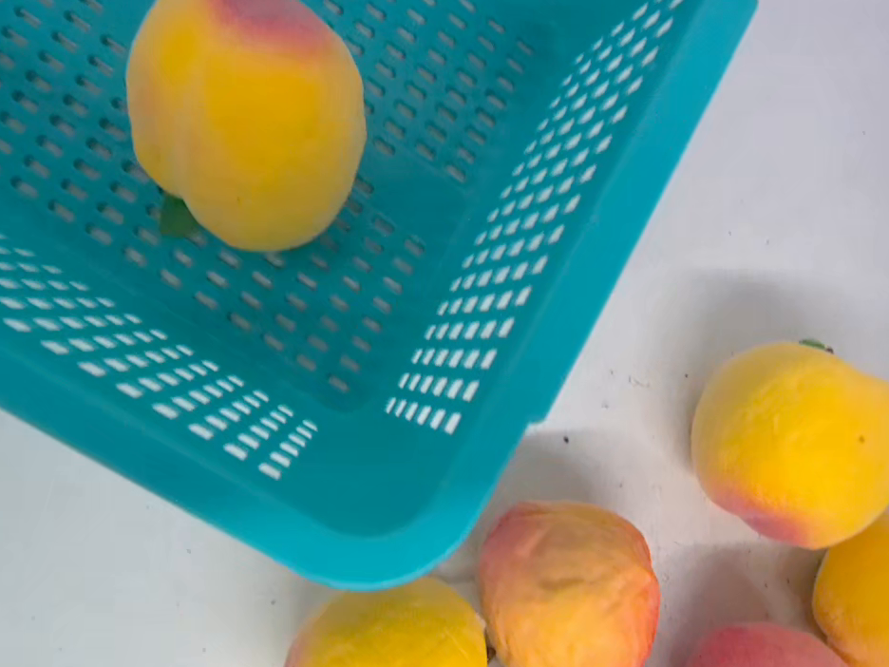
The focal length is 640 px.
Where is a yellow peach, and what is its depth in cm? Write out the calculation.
Position in the image: (244, 82)
Opposite edges: (168, 192), (324, 23)
Size in the image = √((324 - 168)² + (192 - 23)²) = 230 px
Physical size ≈ 7.1 cm
Distance from the camera = focal length × physical size / size in the image = 640 × 7.1 / 230 = 19.8 cm
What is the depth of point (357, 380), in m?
0.262
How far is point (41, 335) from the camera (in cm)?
16.6
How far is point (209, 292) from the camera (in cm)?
25.3
